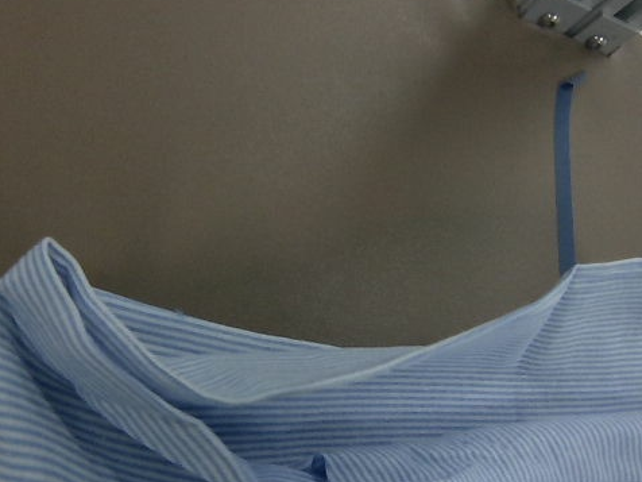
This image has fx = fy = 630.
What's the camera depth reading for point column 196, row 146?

0.235 m

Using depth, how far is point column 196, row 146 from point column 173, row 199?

0.024 m

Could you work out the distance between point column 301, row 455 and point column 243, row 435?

0.022 m

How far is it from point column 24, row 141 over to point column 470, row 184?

0.183 m

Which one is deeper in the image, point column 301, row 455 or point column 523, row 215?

point column 523, row 215

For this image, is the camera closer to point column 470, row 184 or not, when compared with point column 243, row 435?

no

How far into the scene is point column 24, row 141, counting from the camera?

0.208 m

